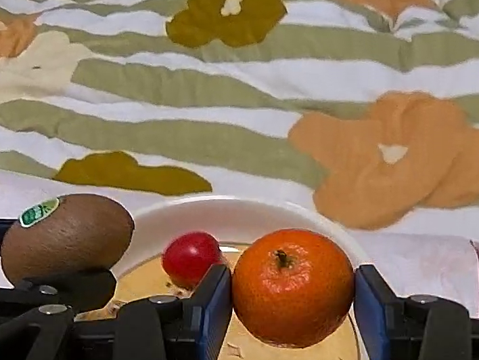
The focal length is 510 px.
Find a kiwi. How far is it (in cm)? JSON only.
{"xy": [67, 238], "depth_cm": 19.5}
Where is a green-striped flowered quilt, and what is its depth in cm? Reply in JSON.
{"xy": [281, 65], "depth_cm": 79.1}
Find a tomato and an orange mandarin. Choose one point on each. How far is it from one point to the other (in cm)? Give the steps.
Tomato: pixel (191, 258), depth: about 28.1 cm
Orange mandarin: pixel (292, 285), depth: about 12.4 cm
Gap in the image plane: about 6.2 cm
Depth gap = 28.1 - 12.4 = 15.7 cm
Distance = sqrt(gap in the image plane^2 + depth gap^2) = sqrt(6.2^2 + 15.7^2) = 16.9 cm
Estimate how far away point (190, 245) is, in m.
0.285
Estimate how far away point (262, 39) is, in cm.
83.3
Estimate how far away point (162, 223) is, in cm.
30.4
